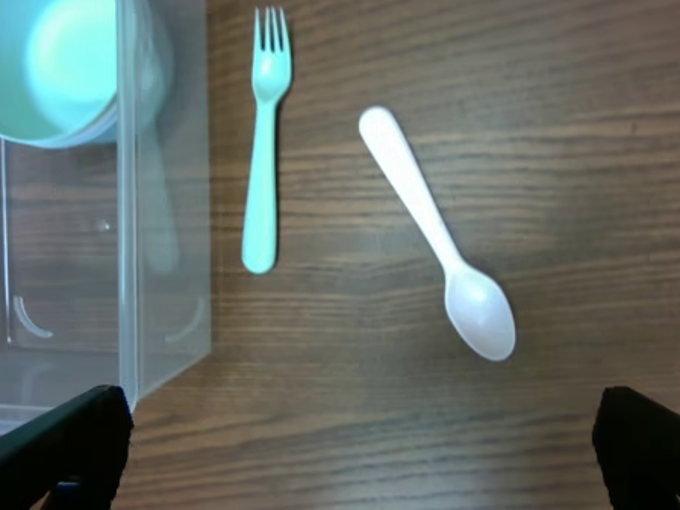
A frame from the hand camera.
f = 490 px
In 3D, how far are the fingertips from the container at (81, 230)?
Options: 0.183 m | 0.064 m | 0.309 m | 0.108 m
0.309 m
camera to the white spoon at (477, 307) distance pls
Options: 0.539 m | 0.272 m
0.272 m
The white spoon at (477, 307), relative to the gripper: left side or right side?
Options: left | right
right
